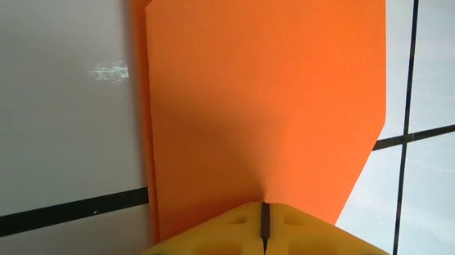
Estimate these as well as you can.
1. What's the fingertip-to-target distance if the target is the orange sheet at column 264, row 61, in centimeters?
4.6
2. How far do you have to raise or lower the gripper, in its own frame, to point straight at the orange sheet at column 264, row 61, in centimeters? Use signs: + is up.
4.2
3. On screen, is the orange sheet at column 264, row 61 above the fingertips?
yes
